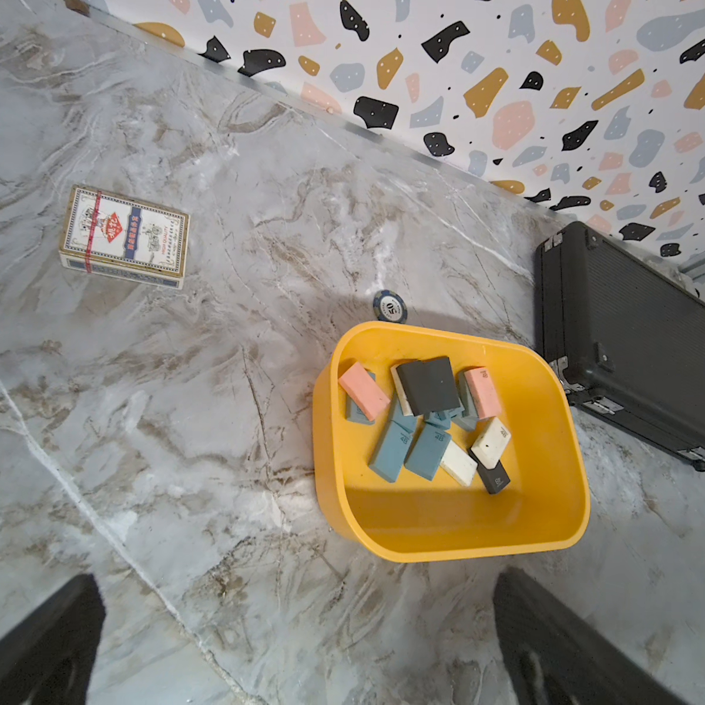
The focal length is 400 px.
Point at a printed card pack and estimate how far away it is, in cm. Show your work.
Position in the image: (125, 234)
Endpoints: (118, 277), (134, 200)
Apparent size = √((134 − 118)² + (277 − 200)²) = 79 px
Actual size ≈ 6.2 cm
Distance from the camera = focal length × actual size ÷ apparent size = 400 × 6.2 ÷ 79 = 31.4 cm
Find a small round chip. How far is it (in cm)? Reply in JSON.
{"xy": [388, 305], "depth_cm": 40.6}
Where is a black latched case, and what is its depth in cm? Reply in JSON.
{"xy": [638, 348], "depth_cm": 44.6}
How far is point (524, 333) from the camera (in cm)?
47.7
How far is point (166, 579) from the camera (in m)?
0.263
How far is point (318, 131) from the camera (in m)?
0.452
